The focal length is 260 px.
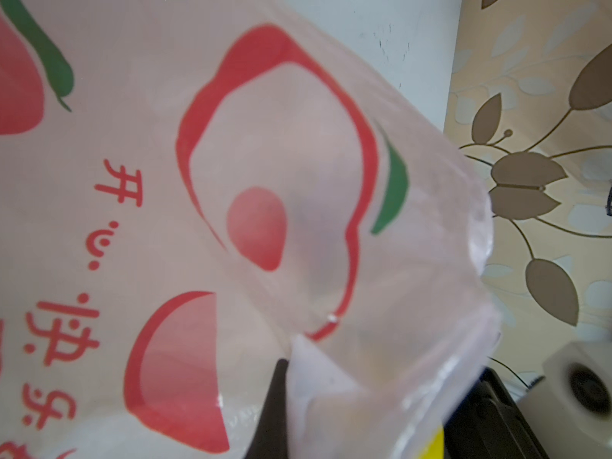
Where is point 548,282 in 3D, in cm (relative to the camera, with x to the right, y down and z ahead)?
(56.7, 11.5, 62.3)

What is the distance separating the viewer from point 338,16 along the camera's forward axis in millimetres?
350

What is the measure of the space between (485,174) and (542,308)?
33.0 centimetres

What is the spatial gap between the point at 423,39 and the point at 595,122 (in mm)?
378

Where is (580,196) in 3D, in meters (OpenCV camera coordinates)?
(0.579, -0.065, 0.564)

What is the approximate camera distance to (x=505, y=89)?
24.50 inches

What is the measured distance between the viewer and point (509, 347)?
700mm

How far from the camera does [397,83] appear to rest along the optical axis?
481 millimetres

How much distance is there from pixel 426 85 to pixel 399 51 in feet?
0.440

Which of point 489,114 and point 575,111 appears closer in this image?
point 575,111

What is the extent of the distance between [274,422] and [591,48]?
32.30 inches

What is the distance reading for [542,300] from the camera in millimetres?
638

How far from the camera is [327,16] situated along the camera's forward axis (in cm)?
33.6

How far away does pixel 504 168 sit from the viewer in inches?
25.49

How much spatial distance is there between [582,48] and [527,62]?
8.2 centimetres

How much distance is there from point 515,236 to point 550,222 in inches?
2.77

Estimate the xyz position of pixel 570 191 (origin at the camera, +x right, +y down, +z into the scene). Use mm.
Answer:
(568, -77, 573)

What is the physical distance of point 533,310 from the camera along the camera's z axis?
65.3 cm

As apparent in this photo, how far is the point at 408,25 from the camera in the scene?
1.550ft
